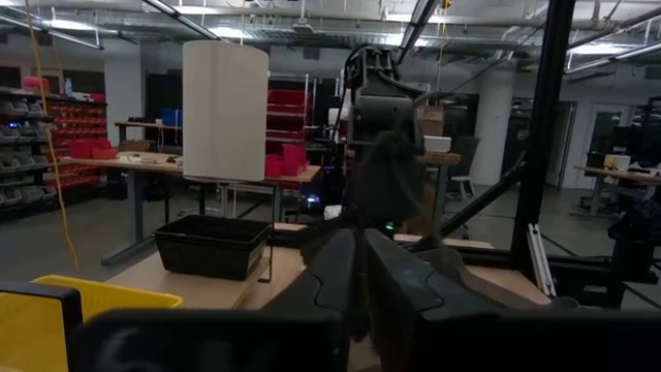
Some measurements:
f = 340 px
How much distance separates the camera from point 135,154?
2917 millimetres

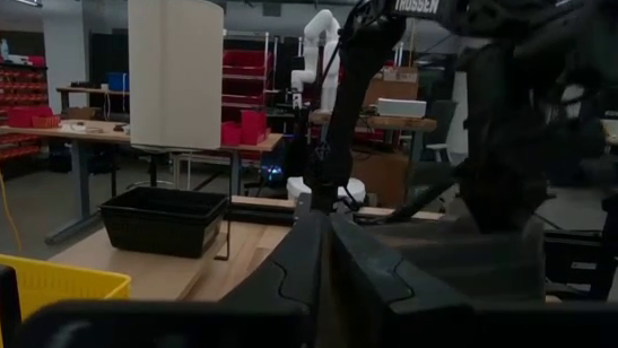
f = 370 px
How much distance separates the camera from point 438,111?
3036 millimetres

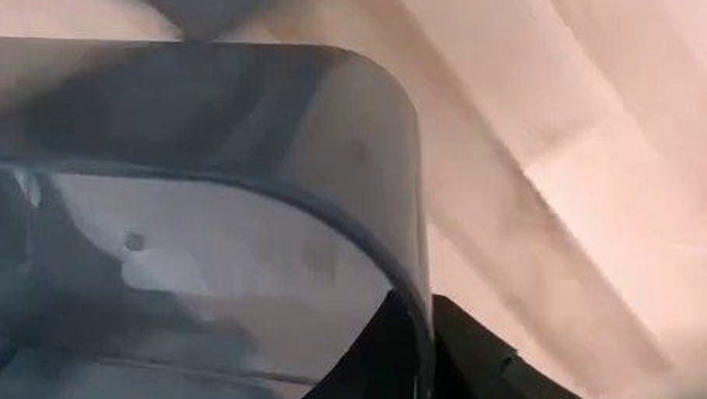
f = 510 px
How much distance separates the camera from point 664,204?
202 millimetres

